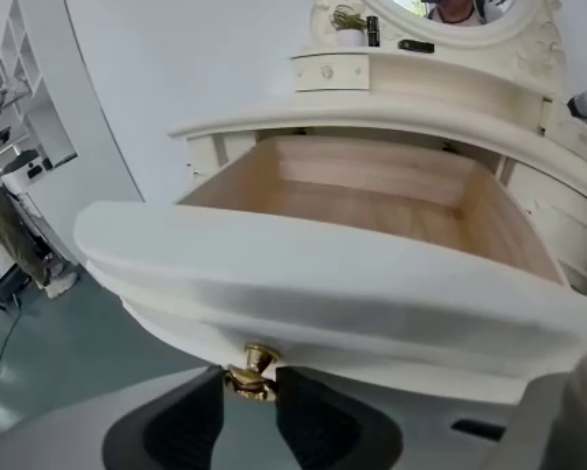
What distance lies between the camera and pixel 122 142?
91.8 centimetres

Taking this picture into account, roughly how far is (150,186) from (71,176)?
0.47m

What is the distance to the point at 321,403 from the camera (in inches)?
2.37

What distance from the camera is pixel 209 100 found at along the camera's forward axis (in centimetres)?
66.4

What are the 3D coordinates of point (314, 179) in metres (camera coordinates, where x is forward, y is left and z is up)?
(0.341, -0.035, 0.090)

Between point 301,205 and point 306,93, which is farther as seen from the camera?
point 306,93

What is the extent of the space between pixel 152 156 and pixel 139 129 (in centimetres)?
15.9

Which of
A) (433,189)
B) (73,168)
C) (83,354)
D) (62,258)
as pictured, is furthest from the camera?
(62,258)

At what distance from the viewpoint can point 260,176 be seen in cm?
29.9

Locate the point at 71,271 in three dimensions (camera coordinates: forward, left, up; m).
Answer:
(1.050, 1.771, -0.222)

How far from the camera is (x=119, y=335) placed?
68.1 cm

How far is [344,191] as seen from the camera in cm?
32.0

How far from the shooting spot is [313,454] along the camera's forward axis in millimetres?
58

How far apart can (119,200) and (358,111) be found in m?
1.38

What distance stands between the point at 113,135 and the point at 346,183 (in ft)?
4.46

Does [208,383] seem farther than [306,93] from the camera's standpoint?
No

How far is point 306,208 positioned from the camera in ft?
0.96
